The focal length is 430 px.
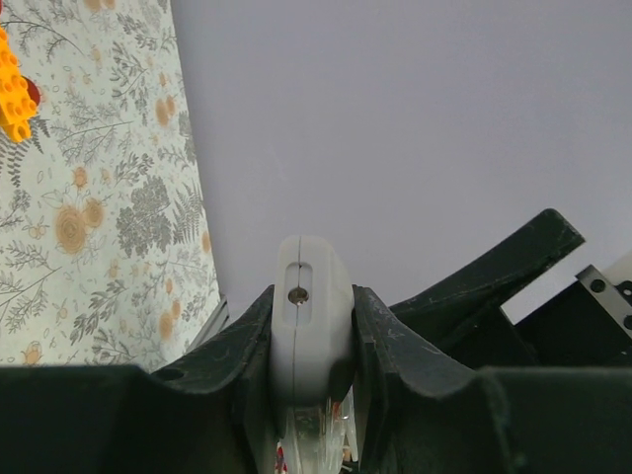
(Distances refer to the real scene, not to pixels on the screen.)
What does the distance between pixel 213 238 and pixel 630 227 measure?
0.771 m

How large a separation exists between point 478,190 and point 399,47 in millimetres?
283

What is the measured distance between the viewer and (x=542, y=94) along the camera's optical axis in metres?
0.702

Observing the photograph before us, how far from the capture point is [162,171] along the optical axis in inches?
23.96

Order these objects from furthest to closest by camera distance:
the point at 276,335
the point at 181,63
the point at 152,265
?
the point at 181,63
the point at 152,265
the point at 276,335

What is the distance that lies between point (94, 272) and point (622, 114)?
0.824 metres

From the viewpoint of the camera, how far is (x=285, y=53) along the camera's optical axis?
0.724 metres

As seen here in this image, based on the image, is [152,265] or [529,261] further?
[152,265]

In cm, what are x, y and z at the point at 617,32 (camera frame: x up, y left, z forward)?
(33.0, -48.6, 66.5)

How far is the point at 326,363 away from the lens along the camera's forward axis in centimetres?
9.8

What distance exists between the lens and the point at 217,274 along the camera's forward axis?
840mm

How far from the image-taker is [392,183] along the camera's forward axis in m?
0.769

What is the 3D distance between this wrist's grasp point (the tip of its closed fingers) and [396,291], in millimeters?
699

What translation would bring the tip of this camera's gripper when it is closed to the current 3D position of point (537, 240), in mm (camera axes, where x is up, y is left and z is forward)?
(19, -100, 43)

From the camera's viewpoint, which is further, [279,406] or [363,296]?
[363,296]

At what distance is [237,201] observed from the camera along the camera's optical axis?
798 millimetres

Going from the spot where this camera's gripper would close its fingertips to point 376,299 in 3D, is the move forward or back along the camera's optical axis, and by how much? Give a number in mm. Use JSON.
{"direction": "back", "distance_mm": 22}

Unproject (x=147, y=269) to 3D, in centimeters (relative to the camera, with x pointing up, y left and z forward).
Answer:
(-4.1, 21.4, 54.5)

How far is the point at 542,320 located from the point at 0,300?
36.2 centimetres

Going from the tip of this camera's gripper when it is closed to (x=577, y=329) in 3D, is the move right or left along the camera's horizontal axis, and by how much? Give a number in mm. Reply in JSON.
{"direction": "right", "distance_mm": 118}

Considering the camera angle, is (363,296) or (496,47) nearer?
(363,296)

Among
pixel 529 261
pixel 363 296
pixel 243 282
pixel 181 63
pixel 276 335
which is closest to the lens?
pixel 276 335

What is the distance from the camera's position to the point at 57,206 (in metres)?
0.387

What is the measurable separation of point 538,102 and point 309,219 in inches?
17.56

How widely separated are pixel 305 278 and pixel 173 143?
0.611 meters

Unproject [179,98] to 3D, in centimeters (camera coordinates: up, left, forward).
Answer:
(22.3, 22.0, 69.1)

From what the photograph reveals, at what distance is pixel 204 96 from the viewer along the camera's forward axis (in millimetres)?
750
